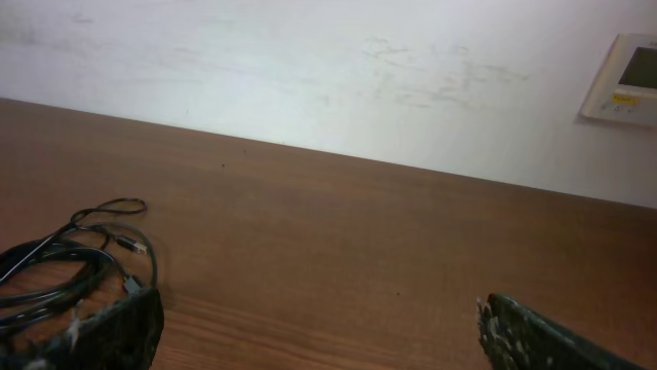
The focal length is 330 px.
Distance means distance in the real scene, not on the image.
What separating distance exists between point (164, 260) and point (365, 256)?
0.216 metres

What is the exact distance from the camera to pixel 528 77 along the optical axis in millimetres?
526

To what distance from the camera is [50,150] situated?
516 mm

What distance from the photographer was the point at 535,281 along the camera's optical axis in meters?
0.381

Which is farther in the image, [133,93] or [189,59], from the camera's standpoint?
[133,93]

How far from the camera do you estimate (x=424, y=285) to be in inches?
13.95

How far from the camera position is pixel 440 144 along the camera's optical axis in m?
0.597

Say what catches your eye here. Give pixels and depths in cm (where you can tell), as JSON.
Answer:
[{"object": "cables", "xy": [72, 262]}, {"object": "wall panel", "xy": [626, 77], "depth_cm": 49.3}]

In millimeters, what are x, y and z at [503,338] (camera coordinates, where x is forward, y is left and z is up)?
(84, -45, -39)

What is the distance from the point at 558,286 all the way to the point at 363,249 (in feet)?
0.742

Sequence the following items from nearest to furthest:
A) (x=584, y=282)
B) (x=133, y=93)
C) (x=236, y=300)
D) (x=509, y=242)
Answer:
1. (x=236, y=300)
2. (x=584, y=282)
3. (x=509, y=242)
4. (x=133, y=93)

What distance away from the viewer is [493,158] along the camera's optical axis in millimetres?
594

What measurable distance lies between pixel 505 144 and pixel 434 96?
153 millimetres

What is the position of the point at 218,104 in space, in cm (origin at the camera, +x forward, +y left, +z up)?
(62.7, 20.2, 15.1)

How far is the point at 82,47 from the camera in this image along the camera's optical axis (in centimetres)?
61.8

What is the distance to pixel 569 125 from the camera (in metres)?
0.548

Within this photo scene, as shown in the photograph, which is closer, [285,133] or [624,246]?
[624,246]

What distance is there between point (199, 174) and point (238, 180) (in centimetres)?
6.1
